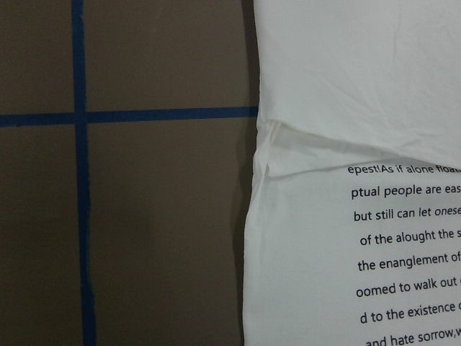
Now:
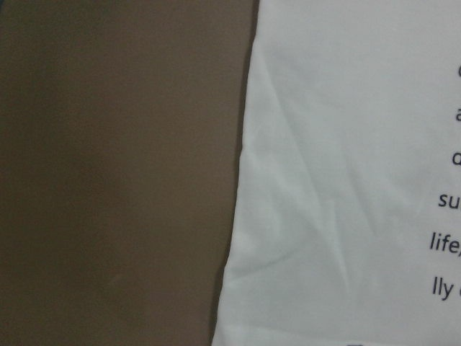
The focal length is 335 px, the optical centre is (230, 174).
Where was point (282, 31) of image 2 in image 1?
[259, 334]
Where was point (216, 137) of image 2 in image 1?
out of view
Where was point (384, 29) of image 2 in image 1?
[314, 313]
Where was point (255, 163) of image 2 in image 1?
out of view
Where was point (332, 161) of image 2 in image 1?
out of view
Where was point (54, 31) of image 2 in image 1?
out of view
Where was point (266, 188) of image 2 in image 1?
out of view
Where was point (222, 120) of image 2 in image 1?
out of view
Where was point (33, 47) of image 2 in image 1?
out of view
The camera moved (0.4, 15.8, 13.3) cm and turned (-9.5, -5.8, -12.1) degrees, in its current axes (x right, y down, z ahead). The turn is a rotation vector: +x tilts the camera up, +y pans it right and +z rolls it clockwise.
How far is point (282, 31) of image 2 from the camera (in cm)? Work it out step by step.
Match in image 1: (259, 334)
Lens distortion: small
With the camera's turn undone = (259, 334) rotated by (9.5, 5.8, 12.1) degrees = (264, 277)
Disparity in y = 277 - 31 = 246 px
Pixels from centre = 277 - 174 = 103 px
Depth = (focal length * move down - pixels from centre * move ahead) / disparity = (335 * 15.8 - 103 * 13.3) / 246 = (5293 - 1369.9) / 246 = 3923.1 / 246 = 15.9 cm
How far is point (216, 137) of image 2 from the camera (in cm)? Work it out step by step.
Match in image 1: out of view, so can't triangulate
Depth by eye: about 16.0 cm
